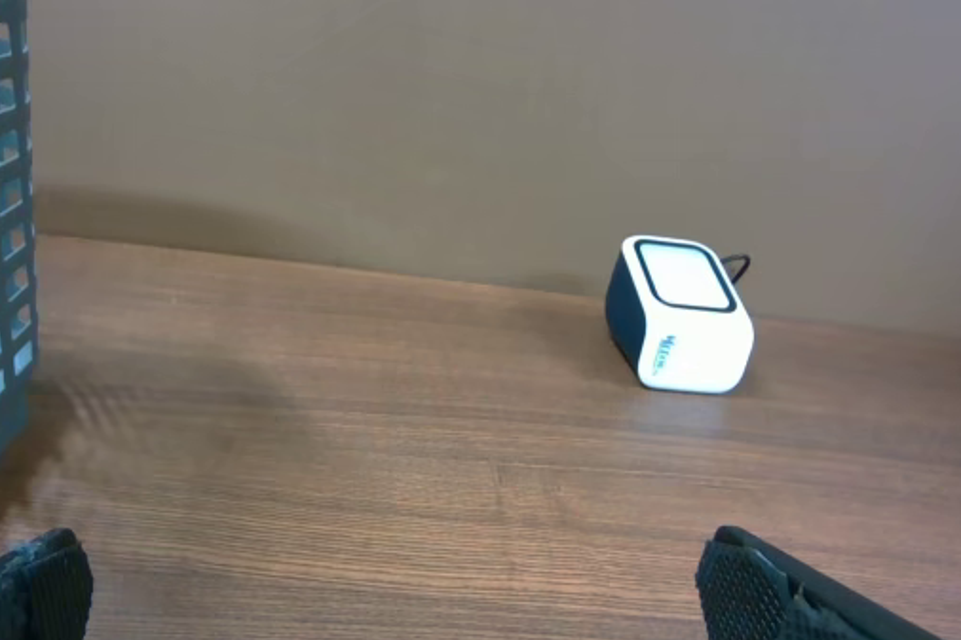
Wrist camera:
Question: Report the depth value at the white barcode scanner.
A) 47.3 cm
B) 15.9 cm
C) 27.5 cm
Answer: A) 47.3 cm

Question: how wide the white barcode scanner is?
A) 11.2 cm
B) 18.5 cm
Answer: A) 11.2 cm

